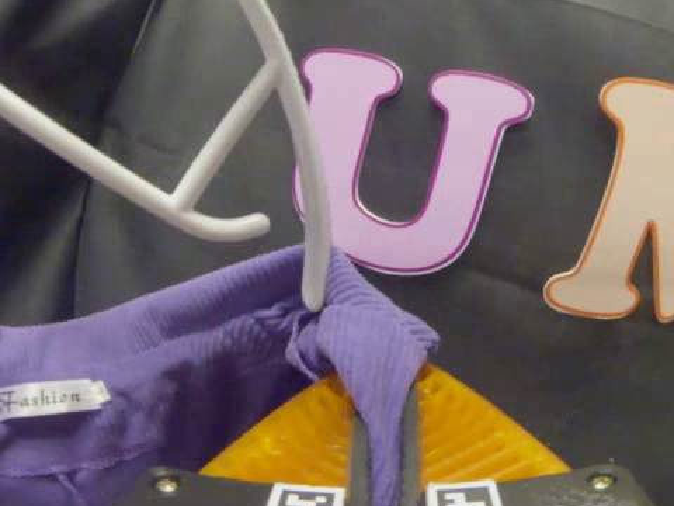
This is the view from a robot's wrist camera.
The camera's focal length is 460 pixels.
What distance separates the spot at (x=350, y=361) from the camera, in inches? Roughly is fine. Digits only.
5

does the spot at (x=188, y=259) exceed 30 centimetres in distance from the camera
Yes.

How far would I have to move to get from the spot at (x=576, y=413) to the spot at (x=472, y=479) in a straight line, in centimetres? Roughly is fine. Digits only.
47

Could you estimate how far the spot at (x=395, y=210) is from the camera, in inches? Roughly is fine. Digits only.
20

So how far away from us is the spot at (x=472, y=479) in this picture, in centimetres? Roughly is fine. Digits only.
8

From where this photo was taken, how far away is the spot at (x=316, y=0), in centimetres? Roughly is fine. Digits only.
50

